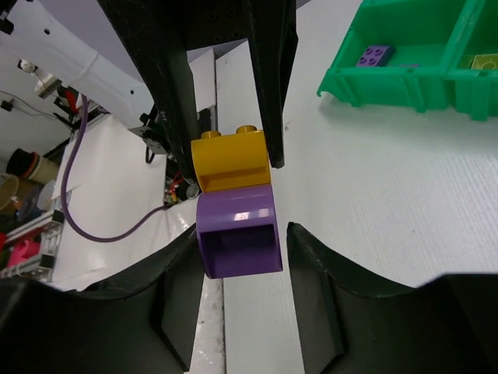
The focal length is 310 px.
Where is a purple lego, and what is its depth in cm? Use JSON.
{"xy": [229, 226], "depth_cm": 12.0}
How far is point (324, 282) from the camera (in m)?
0.078
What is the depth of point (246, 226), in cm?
12.0
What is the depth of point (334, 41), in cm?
52.7
